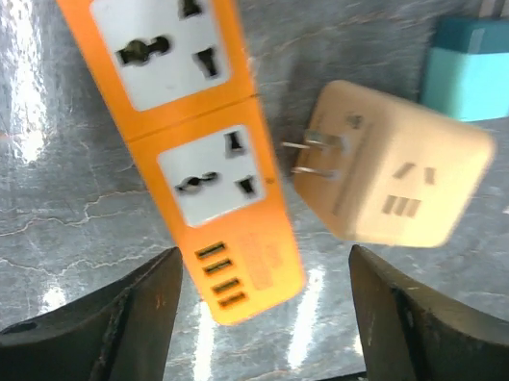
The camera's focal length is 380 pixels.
Please indicate whether the small teal plug at 480,58 is to the left or right of the robot's gripper in the image.
Answer: right
To place the orange power strip at 160,41 at the small teal plug at 480,58, which direction across the image would it travel, left or right?
Answer: right
